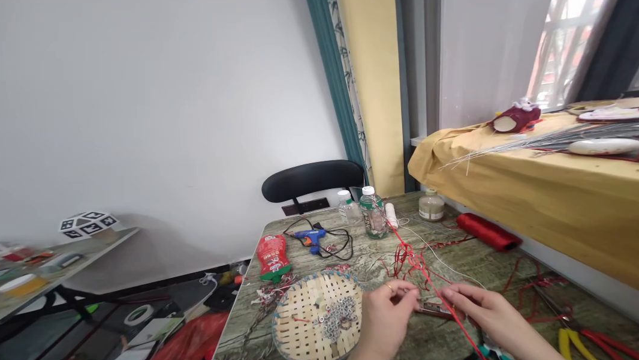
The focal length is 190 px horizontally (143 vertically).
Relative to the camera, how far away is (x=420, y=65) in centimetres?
52.0

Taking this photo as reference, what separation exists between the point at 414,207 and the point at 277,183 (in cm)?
58.2

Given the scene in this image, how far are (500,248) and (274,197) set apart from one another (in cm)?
79.8

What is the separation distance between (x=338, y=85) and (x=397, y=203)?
62.2 cm

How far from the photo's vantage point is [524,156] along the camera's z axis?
0.299 m

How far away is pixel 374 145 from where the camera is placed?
2.083ft

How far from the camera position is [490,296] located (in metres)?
0.223

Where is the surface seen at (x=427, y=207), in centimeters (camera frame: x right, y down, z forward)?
(33.0, 11.3, 54.3)

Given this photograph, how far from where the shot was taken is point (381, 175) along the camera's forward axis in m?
0.716

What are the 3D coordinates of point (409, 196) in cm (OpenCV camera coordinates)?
(38.2, 9.3, 76.0)

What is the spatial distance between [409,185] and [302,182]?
0.467 m

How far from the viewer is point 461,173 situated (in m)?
0.428

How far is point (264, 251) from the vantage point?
1.949 ft

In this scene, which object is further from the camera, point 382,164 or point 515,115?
point 382,164

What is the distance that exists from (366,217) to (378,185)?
0.285 metres

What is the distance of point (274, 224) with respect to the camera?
0.782m

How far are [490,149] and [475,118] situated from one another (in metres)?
0.240

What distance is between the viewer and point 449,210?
1.950 ft

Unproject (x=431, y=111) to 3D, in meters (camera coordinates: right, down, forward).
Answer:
(0.333, -0.272, 0.532)

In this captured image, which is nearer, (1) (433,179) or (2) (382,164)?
(1) (433,179)
